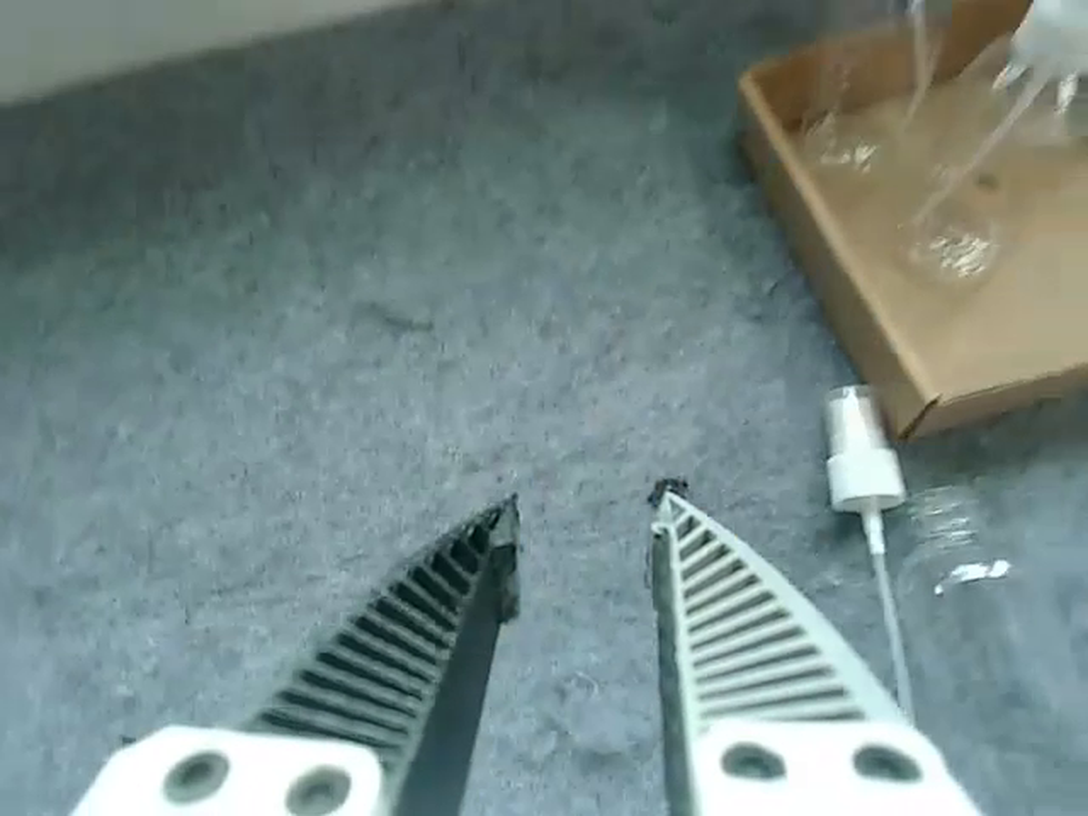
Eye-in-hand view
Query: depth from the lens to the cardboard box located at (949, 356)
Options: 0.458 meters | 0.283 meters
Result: 0.283 meters
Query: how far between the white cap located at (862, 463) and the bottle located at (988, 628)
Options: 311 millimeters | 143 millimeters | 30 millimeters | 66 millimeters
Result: 66 millimeters
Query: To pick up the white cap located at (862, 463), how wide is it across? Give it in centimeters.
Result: 1.9 centimeters.
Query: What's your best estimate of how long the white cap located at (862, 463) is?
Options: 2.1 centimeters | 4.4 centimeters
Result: 4.4 centimeters
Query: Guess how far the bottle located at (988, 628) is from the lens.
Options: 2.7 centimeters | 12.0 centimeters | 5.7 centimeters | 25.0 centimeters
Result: 25.0 centimeters
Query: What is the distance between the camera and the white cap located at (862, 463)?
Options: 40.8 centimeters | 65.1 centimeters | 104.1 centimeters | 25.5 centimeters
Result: 25.5 centimeters
